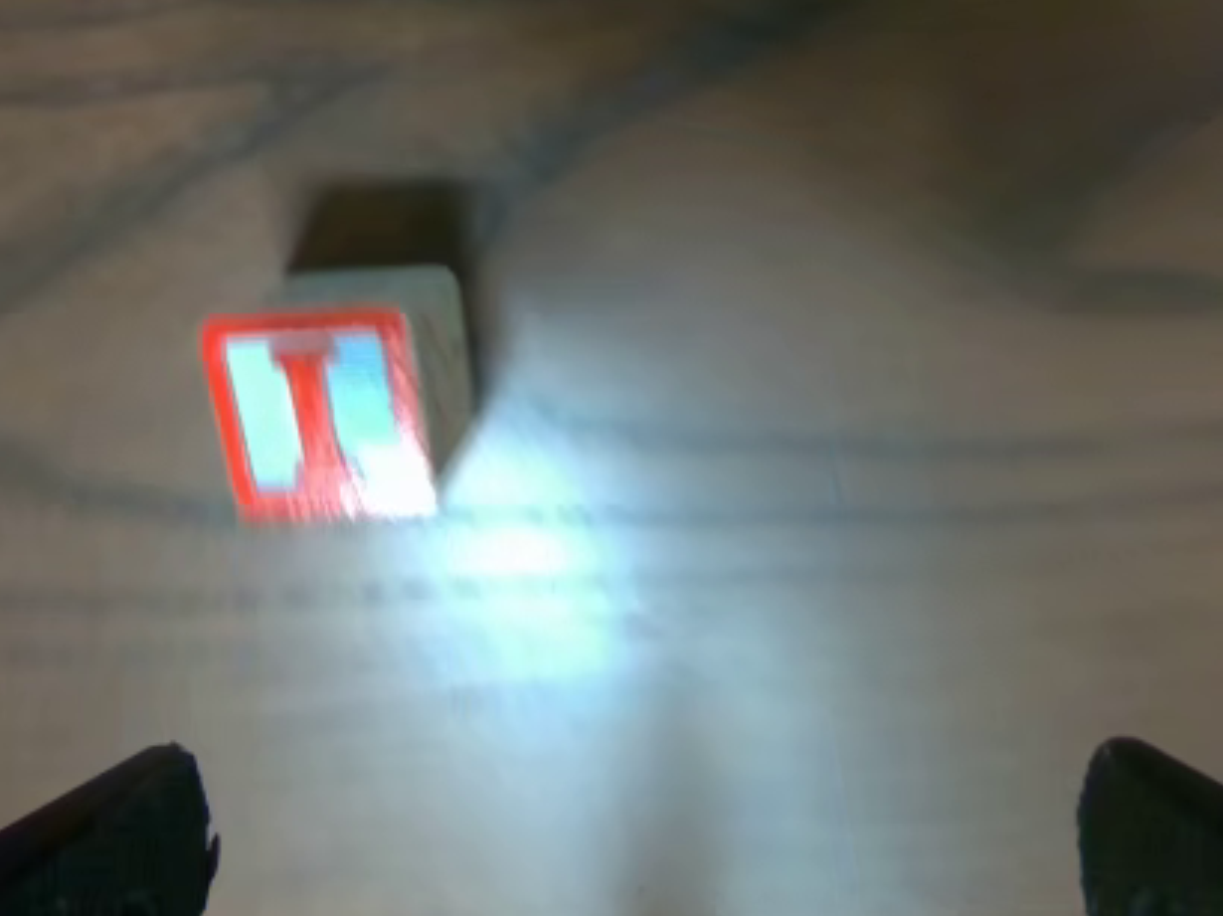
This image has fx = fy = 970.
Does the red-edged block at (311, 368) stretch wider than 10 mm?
yes
